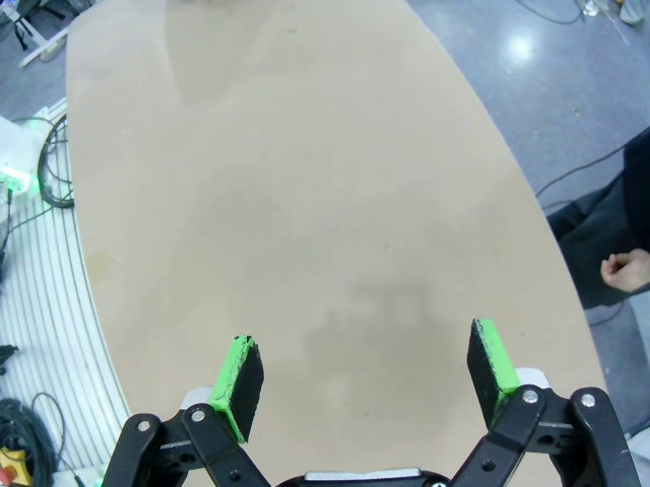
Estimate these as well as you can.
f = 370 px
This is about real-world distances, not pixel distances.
distance from point (x=528, y=133) to point (x=251, y=114) is roughly 1318 mm
distance from point (x=494, y=181) to point (x=181, y=178) is roughly 416 mm
distance from point (x=509, y=73) to point (x=588, y=118) is roughly 441 mm
Point (x=509, y=73) appears at a camera distance of 1378 mm.
Along the camera's viewing axis, point (x=588, y=118) is 1322 mm out.
Point (x=91, y=369) is at a depth of 600 mm.
Looking at point (x=494, y=181) and point (x=528, y=133), the camera sits closer to point (x=494, y=181).
